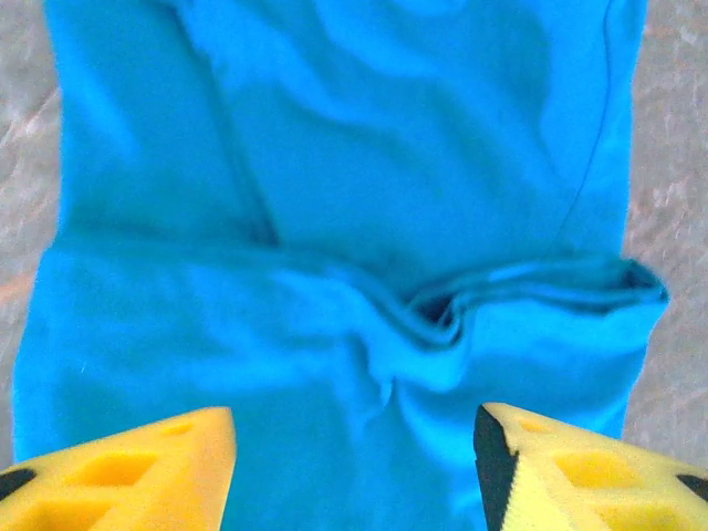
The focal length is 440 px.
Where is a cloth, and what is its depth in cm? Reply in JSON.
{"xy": [332, 165], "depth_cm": 15.7}
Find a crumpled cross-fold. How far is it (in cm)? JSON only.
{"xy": [443, 310], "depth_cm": 16.7}
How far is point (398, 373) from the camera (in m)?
0.163
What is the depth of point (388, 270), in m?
0.167
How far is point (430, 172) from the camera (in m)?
0.170
